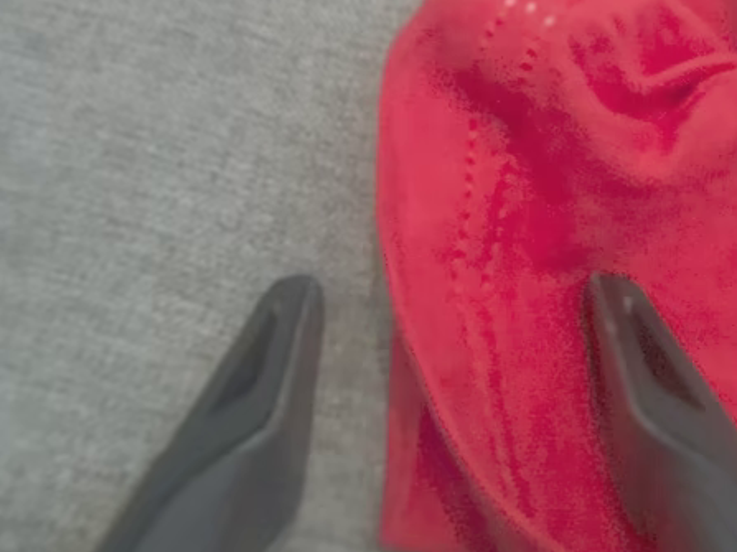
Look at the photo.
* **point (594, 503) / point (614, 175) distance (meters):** 0.04
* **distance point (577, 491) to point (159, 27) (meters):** 0.08
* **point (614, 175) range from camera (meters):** 0.10
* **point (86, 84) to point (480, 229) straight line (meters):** 0.05
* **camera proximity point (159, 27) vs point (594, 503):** point (594, 503)
